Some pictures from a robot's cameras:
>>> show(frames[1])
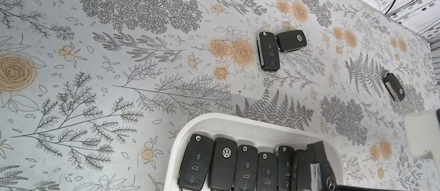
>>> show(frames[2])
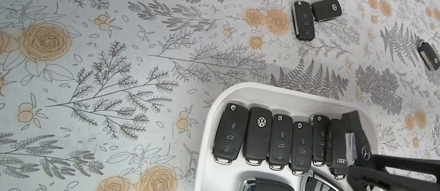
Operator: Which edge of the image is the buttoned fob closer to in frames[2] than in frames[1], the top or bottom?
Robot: top
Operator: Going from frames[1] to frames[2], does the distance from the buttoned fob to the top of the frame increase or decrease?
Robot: decrease
